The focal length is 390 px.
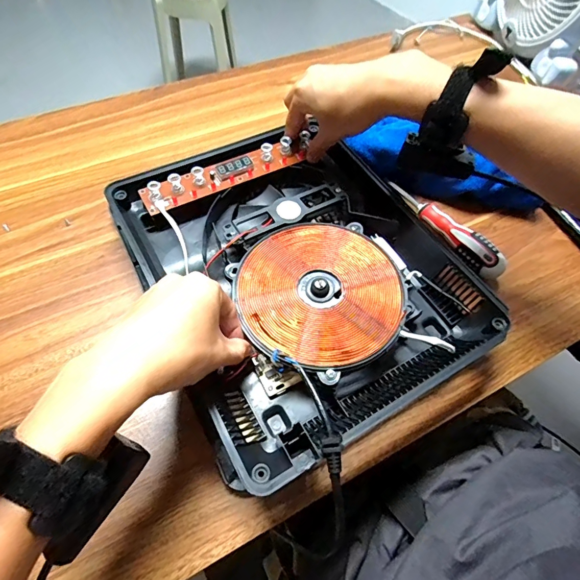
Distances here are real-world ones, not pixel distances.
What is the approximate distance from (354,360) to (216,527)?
0.560 feet

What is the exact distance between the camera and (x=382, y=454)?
13.47 inches

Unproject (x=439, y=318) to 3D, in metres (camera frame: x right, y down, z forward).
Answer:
(0.151, 0.029, 0.397)

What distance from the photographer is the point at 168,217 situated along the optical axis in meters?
0.40

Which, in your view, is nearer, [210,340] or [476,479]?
[210,340]

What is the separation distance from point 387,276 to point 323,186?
5.34 inches

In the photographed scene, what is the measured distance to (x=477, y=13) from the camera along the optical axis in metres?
0.78

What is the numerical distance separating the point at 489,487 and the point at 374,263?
24.7 centimetres

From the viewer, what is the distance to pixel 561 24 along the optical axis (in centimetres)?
62.5

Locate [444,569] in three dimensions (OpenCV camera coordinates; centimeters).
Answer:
(13.1, 23.7, 33.3)

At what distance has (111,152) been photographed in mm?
522

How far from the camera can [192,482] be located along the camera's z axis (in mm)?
325

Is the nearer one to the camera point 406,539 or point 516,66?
point 406,539

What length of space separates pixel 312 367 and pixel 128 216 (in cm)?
26.1

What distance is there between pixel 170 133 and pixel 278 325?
0.36 meters

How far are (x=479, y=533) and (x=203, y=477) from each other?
24.8cm

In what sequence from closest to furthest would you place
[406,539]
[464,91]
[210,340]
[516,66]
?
[210,340] < [464,91] < [406,539] < [516,66]

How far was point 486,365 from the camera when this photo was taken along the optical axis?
0.39 meters

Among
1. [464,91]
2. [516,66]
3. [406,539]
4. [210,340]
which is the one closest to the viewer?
[210,340]

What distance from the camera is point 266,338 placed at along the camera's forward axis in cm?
33.8

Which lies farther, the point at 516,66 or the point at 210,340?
the point at 516,66

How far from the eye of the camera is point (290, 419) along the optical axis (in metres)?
0.34

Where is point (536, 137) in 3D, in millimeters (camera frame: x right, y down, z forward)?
(187, -116, 297)
